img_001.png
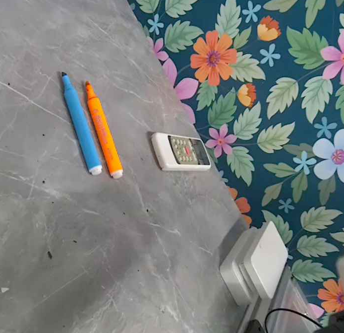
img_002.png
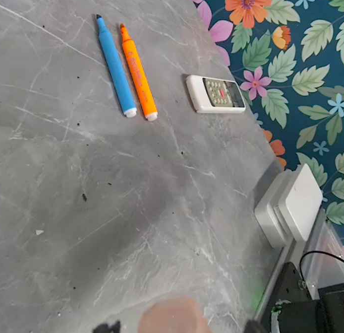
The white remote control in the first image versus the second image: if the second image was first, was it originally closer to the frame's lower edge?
no
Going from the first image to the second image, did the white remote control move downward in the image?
no
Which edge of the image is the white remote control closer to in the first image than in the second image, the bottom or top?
bottom
